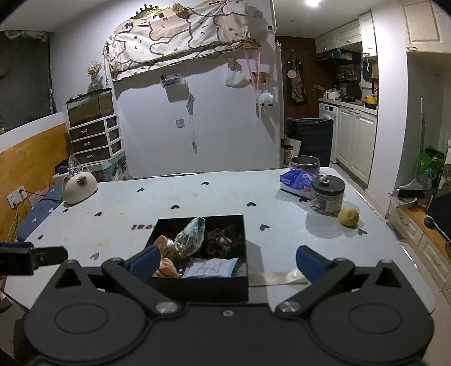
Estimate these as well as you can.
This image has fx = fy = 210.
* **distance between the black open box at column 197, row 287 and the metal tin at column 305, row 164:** 21.9 in
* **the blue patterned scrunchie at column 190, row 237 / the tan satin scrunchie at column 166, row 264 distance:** 2.7 in
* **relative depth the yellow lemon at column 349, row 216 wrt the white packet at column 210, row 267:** 4.6 in
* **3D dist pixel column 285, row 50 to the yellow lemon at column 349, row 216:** 131.6 in
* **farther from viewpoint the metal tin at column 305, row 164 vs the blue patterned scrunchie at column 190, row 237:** the metal tin
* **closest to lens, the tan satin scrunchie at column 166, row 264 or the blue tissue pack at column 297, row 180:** the tan satin scrunchie
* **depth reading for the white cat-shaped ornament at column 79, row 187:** 28.0 in
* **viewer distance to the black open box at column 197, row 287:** 12.5 in
